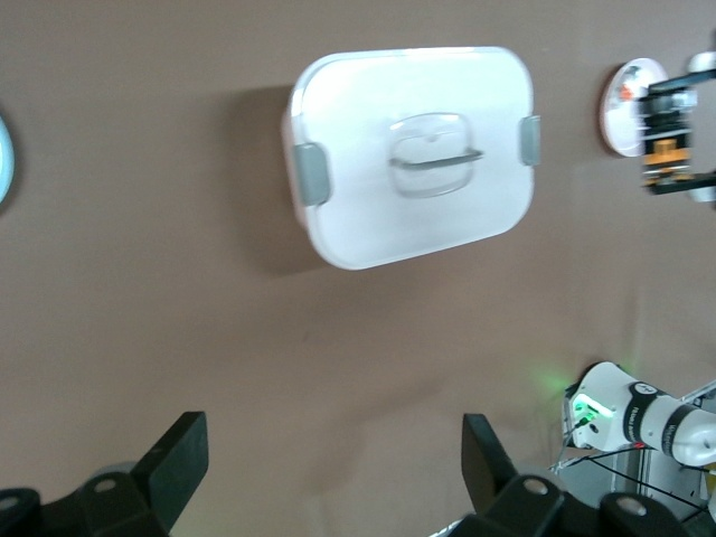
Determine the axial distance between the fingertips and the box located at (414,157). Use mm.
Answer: Something like 369 mm.
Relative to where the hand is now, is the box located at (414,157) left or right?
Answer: Confirmed: right.
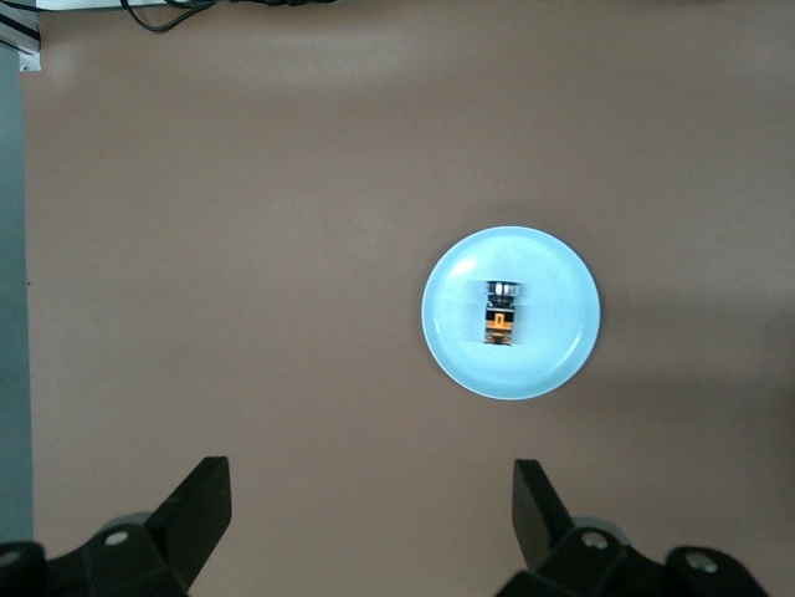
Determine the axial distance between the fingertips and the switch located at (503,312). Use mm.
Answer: Something like 338 mm.
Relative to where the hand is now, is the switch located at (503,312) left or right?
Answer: Confirmed: right.
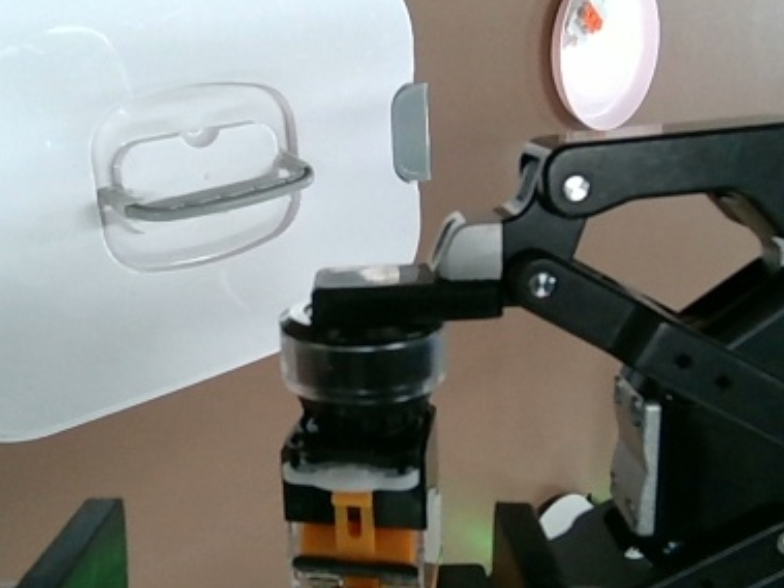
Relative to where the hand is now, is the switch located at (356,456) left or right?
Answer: Confirmed: right.
